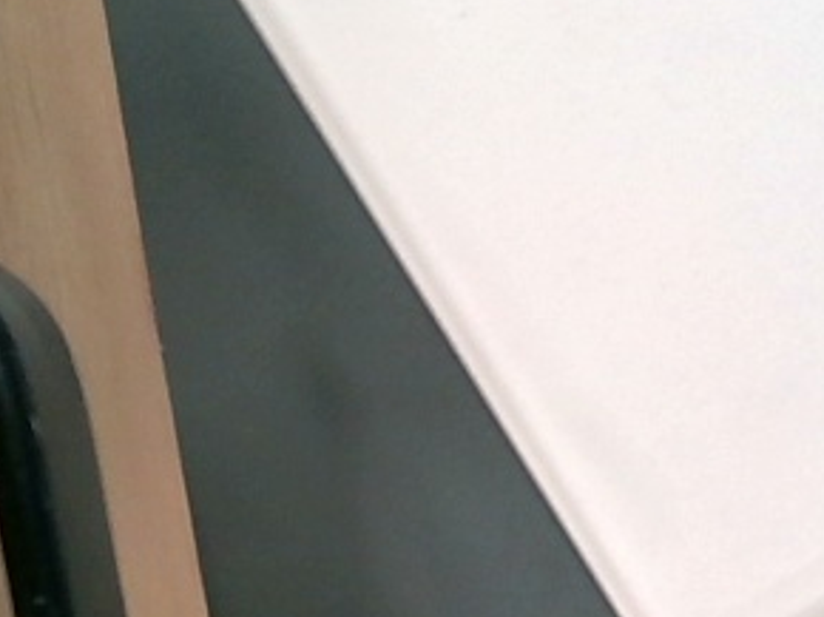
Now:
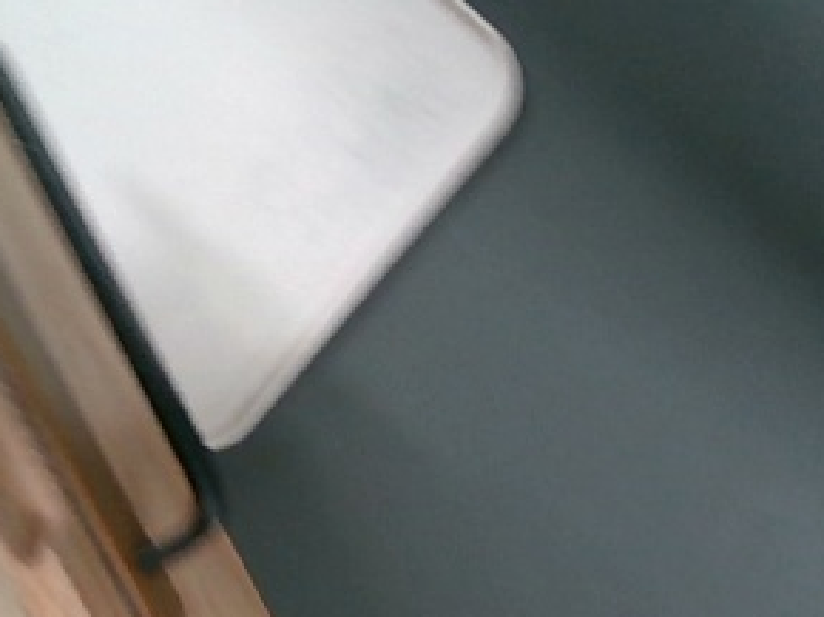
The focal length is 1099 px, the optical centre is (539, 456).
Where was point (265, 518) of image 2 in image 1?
out of view
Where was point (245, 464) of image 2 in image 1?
out of view
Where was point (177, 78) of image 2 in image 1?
out of view
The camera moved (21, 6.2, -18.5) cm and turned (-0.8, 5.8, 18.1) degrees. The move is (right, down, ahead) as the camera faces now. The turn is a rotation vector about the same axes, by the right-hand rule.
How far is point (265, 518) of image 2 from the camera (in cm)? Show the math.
Same point in image 1: out of view, so can't triangulate
Estimated depth ~ 58.4 cm
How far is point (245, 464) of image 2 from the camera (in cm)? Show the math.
Same point in image 1: out of view, so can't triangulate
Estimated depth ~ 57.9 cm
